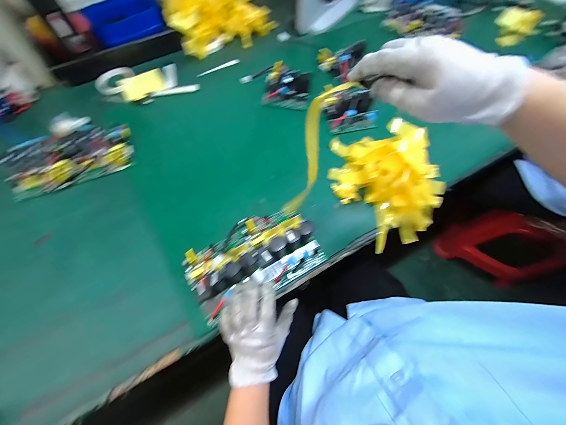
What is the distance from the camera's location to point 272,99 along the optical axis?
0.65 meters

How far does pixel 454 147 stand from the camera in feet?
1.84

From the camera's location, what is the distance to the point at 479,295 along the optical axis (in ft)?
3.84

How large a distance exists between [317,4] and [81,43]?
0.68 meters

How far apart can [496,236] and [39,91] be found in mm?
1639

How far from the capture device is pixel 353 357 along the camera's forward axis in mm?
328

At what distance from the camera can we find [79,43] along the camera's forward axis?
643 millimetres

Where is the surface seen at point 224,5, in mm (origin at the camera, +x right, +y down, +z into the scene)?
(-177, -630, 730)

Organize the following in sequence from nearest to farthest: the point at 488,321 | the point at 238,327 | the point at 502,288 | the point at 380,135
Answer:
1. the point at 488,321
2. the point at 238,327
3. the point at 380,135
4. the point at 502,288

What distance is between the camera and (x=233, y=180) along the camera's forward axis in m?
0.77

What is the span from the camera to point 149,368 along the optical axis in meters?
0.39

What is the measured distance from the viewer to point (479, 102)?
212 millimetres

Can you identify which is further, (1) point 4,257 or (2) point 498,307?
(1) point 4,257

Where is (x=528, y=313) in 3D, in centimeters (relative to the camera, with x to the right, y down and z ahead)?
(21.6, 8.8, 21.0)

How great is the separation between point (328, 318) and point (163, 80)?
2.514ft

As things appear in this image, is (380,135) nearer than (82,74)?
Yes

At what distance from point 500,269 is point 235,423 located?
4.192 ft

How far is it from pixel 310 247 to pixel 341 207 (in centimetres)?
11.0

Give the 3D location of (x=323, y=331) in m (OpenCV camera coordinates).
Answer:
(0.078, 0.229, 0.461)

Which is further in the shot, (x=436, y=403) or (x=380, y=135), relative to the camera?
(x=380, y=135)

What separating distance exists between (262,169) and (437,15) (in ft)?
2.57

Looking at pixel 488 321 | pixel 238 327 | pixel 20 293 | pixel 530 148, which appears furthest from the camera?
pixel 20 293

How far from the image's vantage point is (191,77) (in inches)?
27.32
